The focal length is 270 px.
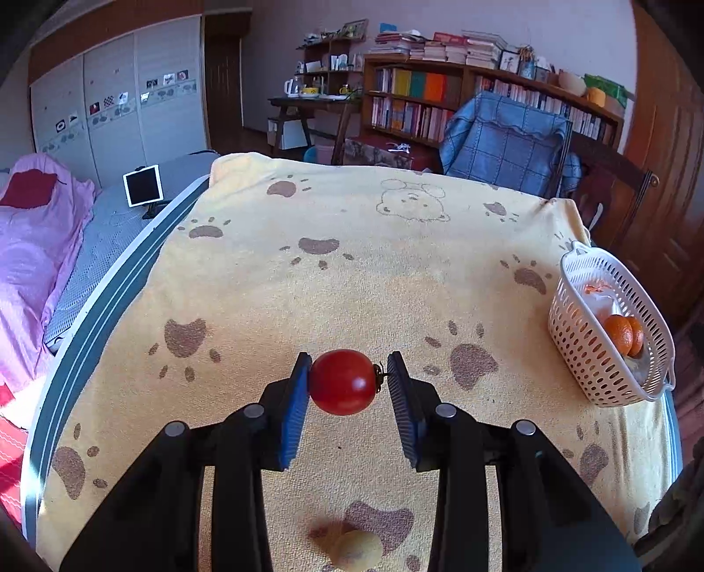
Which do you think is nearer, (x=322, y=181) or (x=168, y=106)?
(x=322, y=181)

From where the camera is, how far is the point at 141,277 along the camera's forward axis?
0.250 metres

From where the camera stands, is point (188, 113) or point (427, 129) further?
point (188, 113)

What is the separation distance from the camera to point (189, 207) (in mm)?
364

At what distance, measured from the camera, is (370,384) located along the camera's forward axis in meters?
0.106

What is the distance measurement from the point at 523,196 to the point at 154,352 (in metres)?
0.577

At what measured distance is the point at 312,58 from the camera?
1926 millimetres

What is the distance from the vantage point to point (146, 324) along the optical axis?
0.626 ft

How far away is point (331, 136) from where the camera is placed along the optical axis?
2.374 metres

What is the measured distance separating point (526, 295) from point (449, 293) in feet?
0.314

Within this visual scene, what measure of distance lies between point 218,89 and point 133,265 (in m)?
5.391

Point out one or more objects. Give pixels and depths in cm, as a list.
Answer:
- yellow towel (352, 273): 24.9 cm
- red tomato (342, 382): 10.3 cm

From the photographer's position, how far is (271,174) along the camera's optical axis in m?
0.386

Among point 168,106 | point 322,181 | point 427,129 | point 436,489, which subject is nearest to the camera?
point 436,489

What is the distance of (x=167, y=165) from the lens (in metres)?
1.562

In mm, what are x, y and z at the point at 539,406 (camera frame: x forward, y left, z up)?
(166, -155, -95)

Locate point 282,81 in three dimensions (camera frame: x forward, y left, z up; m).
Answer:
(2.713, 0.889, 2.751)

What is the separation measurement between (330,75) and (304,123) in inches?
31.84
